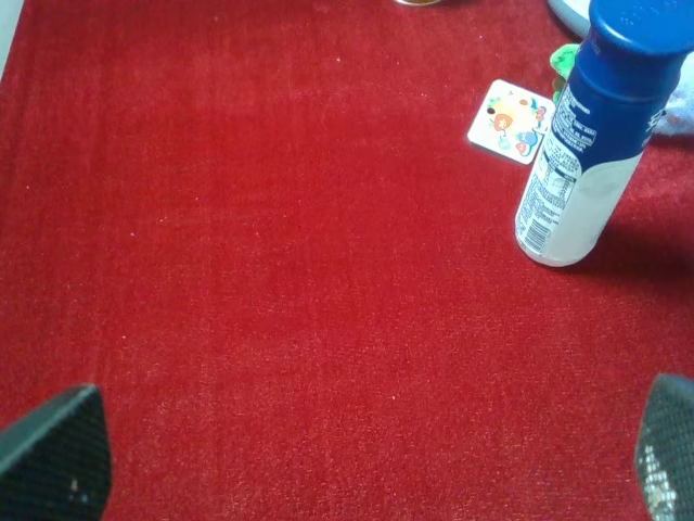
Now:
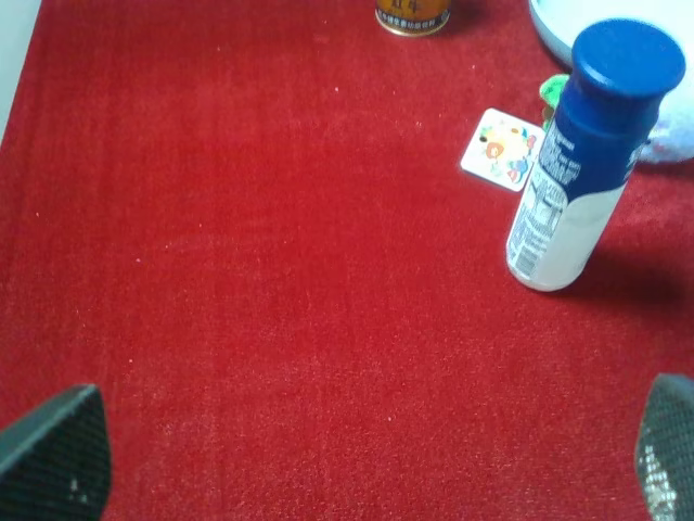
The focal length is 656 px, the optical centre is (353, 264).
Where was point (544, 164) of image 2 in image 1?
[558, 131]
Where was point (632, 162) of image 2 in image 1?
[650, 129]
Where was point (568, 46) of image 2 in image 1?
[579, 12]
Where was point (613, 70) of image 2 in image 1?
[634, 26]
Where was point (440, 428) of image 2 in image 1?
[446, 407]
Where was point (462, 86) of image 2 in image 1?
[469, 56]
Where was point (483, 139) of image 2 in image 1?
[490, 111]
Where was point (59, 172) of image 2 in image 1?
[50, 143]
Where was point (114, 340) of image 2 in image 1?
[107, 316]
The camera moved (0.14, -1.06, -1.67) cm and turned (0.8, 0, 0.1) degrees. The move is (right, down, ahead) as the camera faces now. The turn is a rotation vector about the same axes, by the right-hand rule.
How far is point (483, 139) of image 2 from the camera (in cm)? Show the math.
Same point in image 1: (490, 111)
Lens distortion: small
Without the rotation = (490, 111) rotated by (-0.8, 0, -0.1) degrees = (489, 120)
Parallax in y = 120 − 139 = -19 px
Pixels from centre = 120 − 264 = -144 px
Depth = (focal length × move down − pixels from centre × move ahead) / parallax = (656 × (-1.06) − (-144) × (-1.67)) / (-19) = (-695.36 − 240.48) / (-19) = -935.84 / (-19) = 49.3 cm
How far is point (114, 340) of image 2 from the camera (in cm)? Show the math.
Same point in image 1: (107, 316)
Lens distortion: small
Without the rotation = (107, 316) rotated by (-0.8, 0, -0.1) degrees = (107, 326)
Parallax in y = 326 − 340 = -14 px
Pixels from centre = 326 − 264 = 62 px
Depth = (focal length × move down − pixels from centre × move ahead) / parallax = (656 × (-1.06) − 62 × (-1.67)) / (-14) = (-695.36 − (-103.54)) / (-14) = -591.82 / (-14) = 42.3 cm
